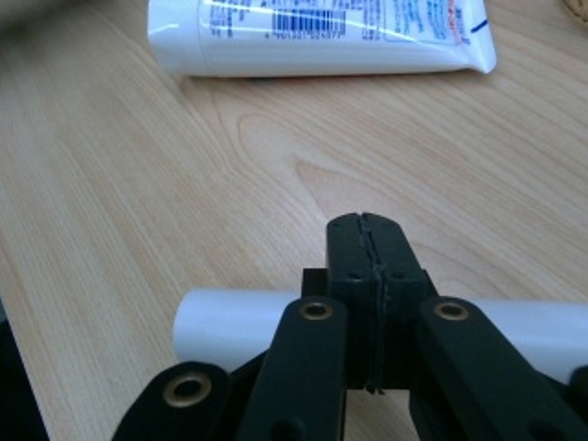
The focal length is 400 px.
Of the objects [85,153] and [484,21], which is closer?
[484,21]

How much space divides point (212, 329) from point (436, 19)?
16.4 cm

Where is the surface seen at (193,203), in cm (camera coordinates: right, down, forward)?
(-4.2, -0.7, 17.3)

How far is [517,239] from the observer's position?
13.0cm

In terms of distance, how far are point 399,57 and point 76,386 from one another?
0.177 metres

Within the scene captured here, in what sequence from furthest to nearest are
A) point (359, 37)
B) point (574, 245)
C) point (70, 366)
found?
point (359, 37)
point (70, 366)
point (574, 245)

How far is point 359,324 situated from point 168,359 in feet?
0.288

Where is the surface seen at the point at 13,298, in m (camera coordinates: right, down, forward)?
(-0.112, 0.032, 0.170)

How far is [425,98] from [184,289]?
0.420 ft

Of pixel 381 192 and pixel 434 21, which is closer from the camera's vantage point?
pixel 381 192

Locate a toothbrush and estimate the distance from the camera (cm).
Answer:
(581,340), 7.9 cm

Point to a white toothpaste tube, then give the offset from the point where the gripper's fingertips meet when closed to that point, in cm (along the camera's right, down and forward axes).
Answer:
[324,37], offset (-0.5, -8.5, 5.9)

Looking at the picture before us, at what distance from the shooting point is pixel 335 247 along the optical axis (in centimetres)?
9.0

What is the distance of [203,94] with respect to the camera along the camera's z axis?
208 millimetres

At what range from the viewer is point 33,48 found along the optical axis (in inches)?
10.64

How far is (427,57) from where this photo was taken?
0.545 feet

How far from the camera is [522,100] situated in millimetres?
158

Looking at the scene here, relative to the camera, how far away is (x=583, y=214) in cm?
12.9

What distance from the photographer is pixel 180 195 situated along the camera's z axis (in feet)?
0.580
